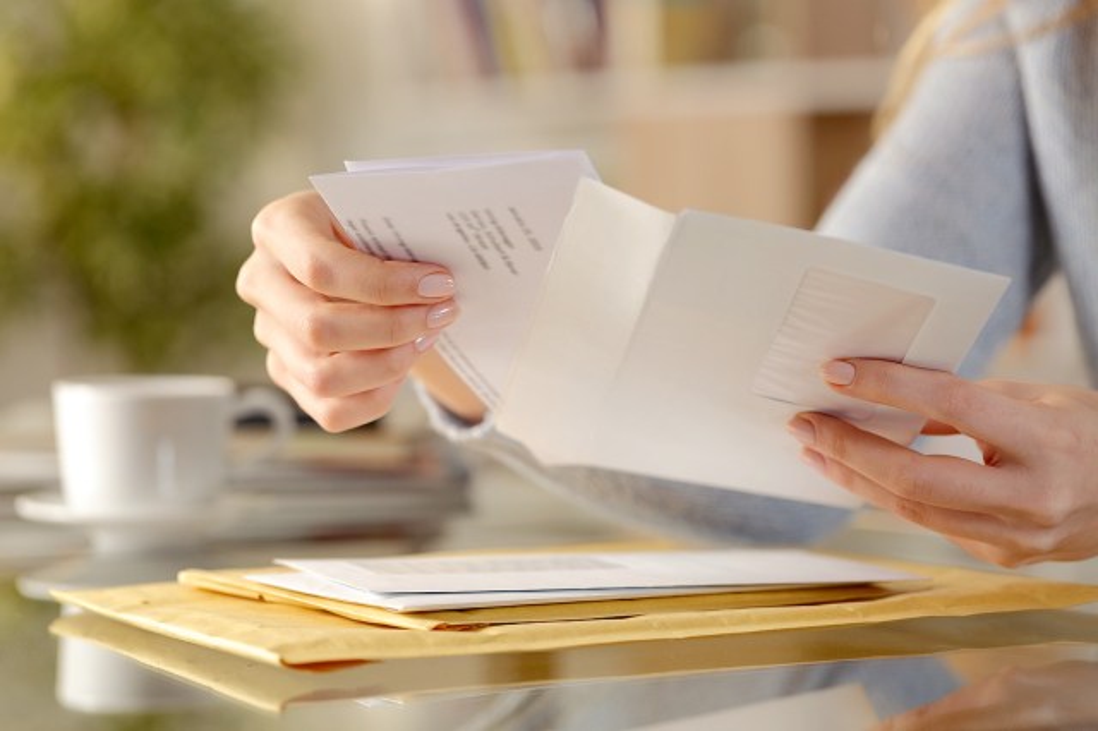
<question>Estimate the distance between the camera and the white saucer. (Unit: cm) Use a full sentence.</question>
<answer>Along the camera's viewing axis, the white saucer is 112.9 cm out.</answer>
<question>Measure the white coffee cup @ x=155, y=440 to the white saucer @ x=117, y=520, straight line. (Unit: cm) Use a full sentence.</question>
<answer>The distance of the white coffee cup @ x=155, y=440 from the white saucer @ x=117, y=520 is about 4.9 cm.</answer>
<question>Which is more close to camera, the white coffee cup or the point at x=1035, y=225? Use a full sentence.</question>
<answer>Measured from the camera, the closer of the white coffee cup and the point at x=1035, y=225 is the white coffee cup.</answer>
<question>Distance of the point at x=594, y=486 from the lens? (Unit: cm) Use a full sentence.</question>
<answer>From the lens, the point at x=594, y=486 is about 111.7 cm away.</answer>
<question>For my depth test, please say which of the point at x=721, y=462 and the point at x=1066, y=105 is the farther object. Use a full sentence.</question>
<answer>Out of the point at x=721, y=462 and the point at x=1066, y=105, the one further from the camera is the point at x=1066, y=105.</answer>
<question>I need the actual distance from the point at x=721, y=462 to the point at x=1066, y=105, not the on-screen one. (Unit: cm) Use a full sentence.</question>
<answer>In the real scene, the point at x=721, y=462 and the point at x=1066, y=105 are separated by 41.0 cm, point to point.</answer>
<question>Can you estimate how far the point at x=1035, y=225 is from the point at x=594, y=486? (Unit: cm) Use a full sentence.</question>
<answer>The point at x=1035, y=225 lies at a distance from the point at x=594, y=486 of about 36.4 cm.</answer>
